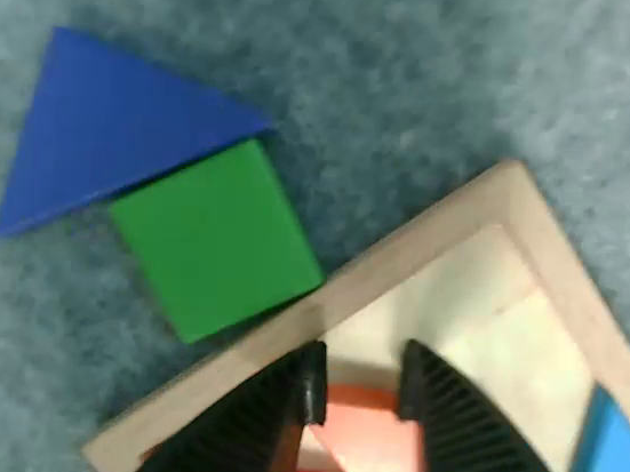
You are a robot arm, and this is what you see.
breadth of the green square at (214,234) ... 0.035 m
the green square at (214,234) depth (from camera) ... 0.113 m
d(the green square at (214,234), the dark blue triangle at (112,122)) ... 0.031 m
